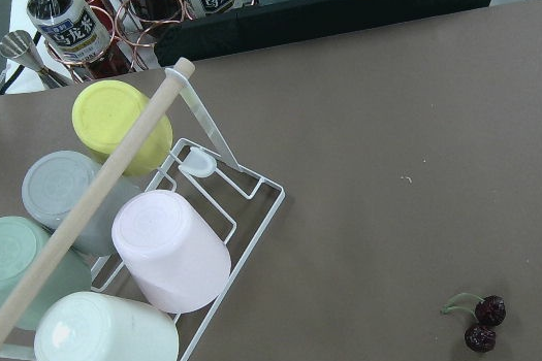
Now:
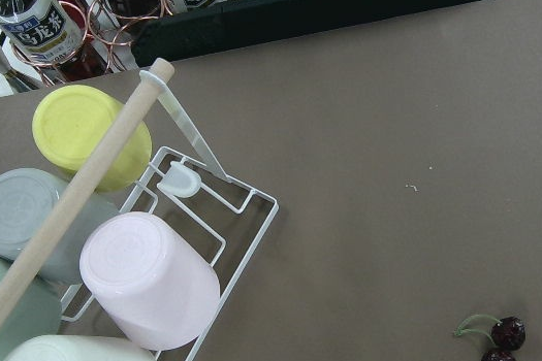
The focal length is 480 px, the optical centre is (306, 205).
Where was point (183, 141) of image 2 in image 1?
[200, 133]
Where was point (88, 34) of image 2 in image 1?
[115, 36]
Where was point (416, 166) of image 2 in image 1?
[411, 159]
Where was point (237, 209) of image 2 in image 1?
[248, 195]
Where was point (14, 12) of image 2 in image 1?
[51, 16]
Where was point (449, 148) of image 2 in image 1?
[442, 143]
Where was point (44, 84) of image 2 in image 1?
[74, 81]
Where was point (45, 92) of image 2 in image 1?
[80, 87]
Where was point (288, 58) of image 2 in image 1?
[297, 59]
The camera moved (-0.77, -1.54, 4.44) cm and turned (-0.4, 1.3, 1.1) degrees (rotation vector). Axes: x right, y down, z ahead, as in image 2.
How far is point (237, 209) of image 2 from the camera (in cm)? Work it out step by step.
Match in image 1: (248, 195)
Lens distortion: small
With the camera's turn undone = (248, 195) rotated by (0.4, -1.3, -1.1) degrees = (237, 193)
Shift in y = 193 - 209 = -16 px
Pixels from centre = 193 - 205 = -12 px
Depth = (focal length * move down - pixels from centre * move ahead) / shift = (480 * (-1.54) - (-12) * 4.44) / (-16) = (-739.2 - (-53.28)) / (-16) = -685.92 / (-16) = 42.9 cm
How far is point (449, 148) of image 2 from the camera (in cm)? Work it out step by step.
Match in image 1: (442, 143)
Lens distortion: small
With the camera's turn undone = (442, 143) rotated by (0.4, -1.3, -1.1) degrees = (429, 137)
Shift in x = 429 - 449 = -20 px
Pixels from centre = 429 - 306 = 123 px
Depth = (focal length * move right - pixels from centre * move ahead) / shift = (480 * (-0.77) - 123 * 4.44) / (-20) = (-369.6 - 546.12) / (-20) = -915.72 / (-20) = 45.8 cm
